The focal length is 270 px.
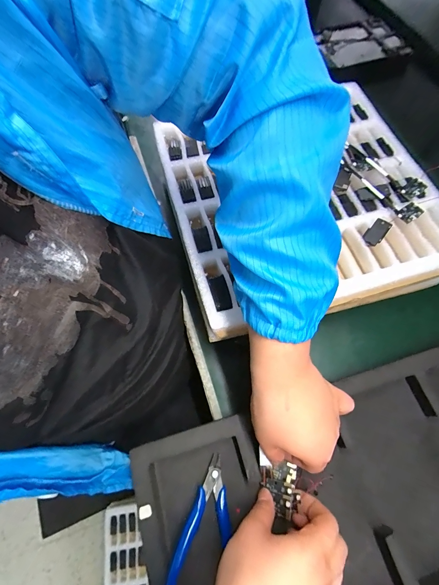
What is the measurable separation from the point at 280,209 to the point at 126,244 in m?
0.150

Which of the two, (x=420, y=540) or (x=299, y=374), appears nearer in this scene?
(x=299, y=374)

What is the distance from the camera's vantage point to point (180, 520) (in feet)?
0.958

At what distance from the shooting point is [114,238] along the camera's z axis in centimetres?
24.6

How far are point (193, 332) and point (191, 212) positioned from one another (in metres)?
0.165

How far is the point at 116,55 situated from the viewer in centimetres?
16.0

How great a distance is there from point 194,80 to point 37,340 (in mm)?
219

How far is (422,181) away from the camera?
37.0cm

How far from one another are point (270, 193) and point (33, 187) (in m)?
0.153

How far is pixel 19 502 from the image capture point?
0.954 meters

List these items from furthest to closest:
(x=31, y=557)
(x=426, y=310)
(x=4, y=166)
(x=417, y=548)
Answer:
1. (x=31, y=557)
2. (x=426, y=310)
3. (x=417, y=548)
4. (x=4, y=166)

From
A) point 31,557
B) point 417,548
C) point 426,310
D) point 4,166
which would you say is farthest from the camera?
point 31,557

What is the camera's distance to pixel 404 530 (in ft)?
0.958

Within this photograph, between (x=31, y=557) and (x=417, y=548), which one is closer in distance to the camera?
(x=417, y=548)

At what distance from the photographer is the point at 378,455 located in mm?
326

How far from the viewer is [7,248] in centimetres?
17.4

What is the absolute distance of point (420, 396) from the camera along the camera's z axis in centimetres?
33.0

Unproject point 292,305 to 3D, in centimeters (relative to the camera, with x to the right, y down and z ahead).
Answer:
(5.6, 1.0, 20.7)

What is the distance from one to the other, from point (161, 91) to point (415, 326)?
17.49 inches

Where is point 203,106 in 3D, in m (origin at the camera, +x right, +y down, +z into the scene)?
(-0.011, -0.131, 0.190)

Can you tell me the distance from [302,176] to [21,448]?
0.318 metres

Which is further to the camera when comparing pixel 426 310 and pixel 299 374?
pixel 426 310

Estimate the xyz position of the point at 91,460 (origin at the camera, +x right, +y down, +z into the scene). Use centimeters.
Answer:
(-16.5, 21.6, 34.6)
